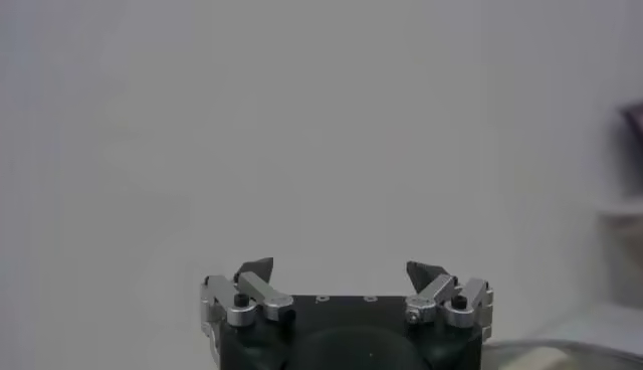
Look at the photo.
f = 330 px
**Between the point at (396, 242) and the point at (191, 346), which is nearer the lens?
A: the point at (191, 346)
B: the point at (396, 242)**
A: the point at (191, 346)

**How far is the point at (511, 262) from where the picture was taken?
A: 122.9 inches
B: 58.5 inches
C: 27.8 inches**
C: 27.8 inches

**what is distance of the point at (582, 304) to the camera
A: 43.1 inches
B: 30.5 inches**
B: 30.5 inches

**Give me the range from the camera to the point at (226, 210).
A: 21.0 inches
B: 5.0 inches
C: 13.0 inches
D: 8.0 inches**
A: 21.0 inches

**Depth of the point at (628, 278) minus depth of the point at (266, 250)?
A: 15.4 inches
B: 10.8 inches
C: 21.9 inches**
B: 10.8 inches

